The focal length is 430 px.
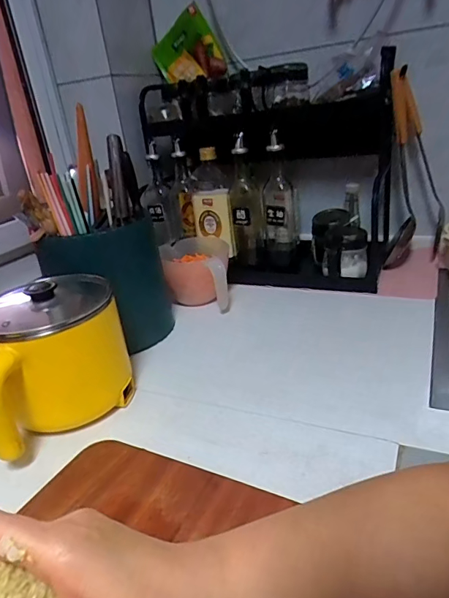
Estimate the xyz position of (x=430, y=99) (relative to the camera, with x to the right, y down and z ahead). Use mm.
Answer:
(370, -359, 774)

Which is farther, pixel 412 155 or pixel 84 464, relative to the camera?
pixel 412 155

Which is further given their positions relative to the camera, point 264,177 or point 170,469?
point 264,177

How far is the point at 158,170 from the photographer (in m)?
0.967

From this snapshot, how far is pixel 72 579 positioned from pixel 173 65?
1091 mm

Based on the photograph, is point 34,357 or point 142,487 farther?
point 34,357

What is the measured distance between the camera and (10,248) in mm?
798

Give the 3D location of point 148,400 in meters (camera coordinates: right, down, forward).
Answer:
(-0.102, 0.136, 0.579)

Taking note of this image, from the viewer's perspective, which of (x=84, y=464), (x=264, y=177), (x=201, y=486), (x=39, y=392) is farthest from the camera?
(x=264, y=177)

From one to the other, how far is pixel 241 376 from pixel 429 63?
61.5 centimetres

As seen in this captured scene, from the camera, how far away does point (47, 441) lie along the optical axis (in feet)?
1.726

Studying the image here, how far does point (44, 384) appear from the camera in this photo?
1.646ft

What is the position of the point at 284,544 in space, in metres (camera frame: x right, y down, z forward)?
(0.036, 0.147, 0.257)

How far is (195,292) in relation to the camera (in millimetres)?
820

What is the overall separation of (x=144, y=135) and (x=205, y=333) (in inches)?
19.64

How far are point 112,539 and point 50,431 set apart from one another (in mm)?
337

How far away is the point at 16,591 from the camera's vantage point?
20.7cm

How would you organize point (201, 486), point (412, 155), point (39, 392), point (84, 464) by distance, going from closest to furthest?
point (201, 486), point (84, 464), point (39, 392), point (412, 155)

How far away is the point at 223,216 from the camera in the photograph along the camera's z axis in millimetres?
908

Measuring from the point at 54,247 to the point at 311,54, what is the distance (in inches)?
26.40

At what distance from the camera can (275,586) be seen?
239mm

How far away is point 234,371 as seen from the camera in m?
0.627

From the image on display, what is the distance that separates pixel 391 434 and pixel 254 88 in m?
0.706
